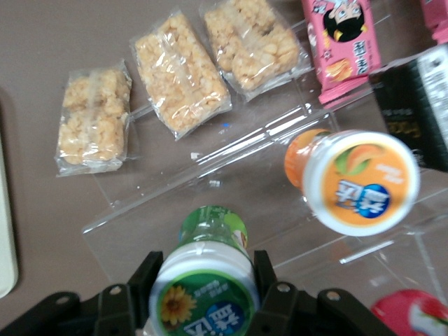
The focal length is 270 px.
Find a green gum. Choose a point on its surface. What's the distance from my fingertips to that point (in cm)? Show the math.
Where the fingertips would meet: pixel (210, 261), depth ≈ 15.5 cm
Green gum: pixel (206, 287), depth ≈ 12.2 cm
Forward = object depth - fingertip depth = 12.2 - 15.5 = -3.3 cm
Right of the fingertips ≈ 0.0 cm
Down from the fingertips ≈ 0.1 cm
Total distance = sqrt(forward^2 + right^2 + down^2) = sqrt((-3.3)^2 + 0.0^2 + 0.1^2) = 3.3 cm
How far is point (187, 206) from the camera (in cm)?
30.5
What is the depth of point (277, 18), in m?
0.247
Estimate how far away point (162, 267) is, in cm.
13.0
